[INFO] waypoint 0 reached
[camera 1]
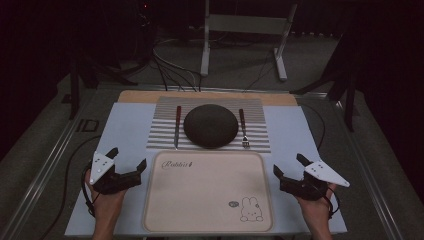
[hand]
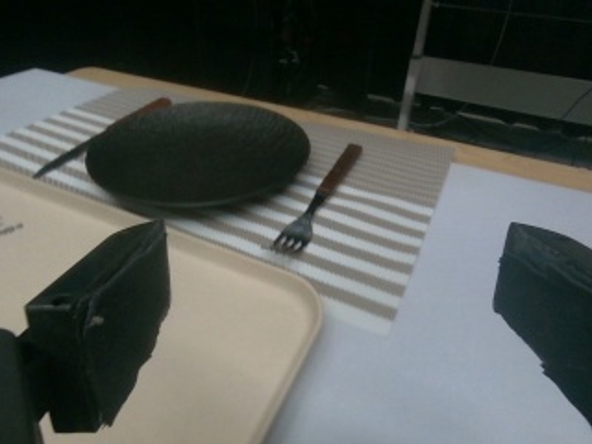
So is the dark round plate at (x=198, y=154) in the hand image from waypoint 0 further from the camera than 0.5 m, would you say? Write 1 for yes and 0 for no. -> 0
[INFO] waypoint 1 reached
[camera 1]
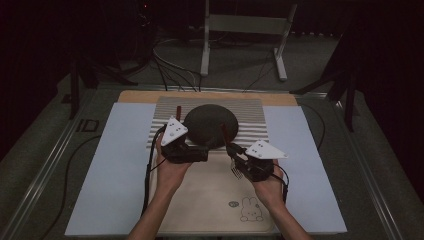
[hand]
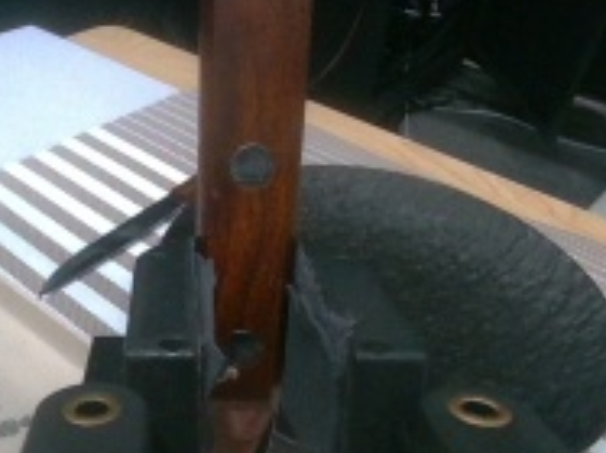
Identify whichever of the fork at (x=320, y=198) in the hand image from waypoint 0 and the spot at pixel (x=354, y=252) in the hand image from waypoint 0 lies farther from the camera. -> the fork at (x=320, y=198) in the hand image from waypoint 0
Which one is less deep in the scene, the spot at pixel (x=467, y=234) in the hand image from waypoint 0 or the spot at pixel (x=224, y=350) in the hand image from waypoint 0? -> the spot at pixel (x=224, y=350) in the hand image from waypoint 0
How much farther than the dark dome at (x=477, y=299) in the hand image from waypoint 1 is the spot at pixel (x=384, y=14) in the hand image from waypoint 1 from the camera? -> 1.244 m
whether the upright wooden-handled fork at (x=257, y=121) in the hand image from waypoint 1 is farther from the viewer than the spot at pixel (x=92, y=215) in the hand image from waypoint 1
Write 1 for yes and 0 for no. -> 0
